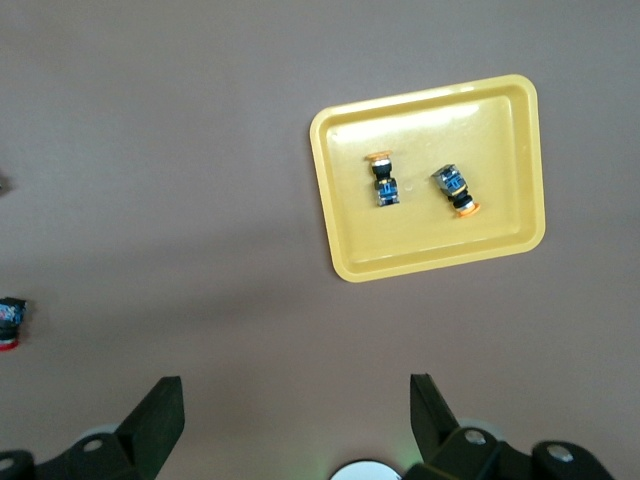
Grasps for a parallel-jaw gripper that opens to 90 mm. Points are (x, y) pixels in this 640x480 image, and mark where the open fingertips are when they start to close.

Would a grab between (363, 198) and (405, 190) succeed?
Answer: Yes

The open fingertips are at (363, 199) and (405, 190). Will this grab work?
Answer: Yes

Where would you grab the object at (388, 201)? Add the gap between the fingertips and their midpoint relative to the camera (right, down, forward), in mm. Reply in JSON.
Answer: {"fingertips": [[366, 182], [398, 175]], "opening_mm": 51, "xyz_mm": [91, -94, 585]}

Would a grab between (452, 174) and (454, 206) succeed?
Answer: No

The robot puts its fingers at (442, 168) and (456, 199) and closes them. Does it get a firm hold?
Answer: No

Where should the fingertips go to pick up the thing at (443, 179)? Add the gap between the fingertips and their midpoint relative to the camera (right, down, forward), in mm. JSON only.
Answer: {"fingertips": [[439, 199], [467, 181]], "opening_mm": 49, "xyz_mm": [200, -78, 591]}

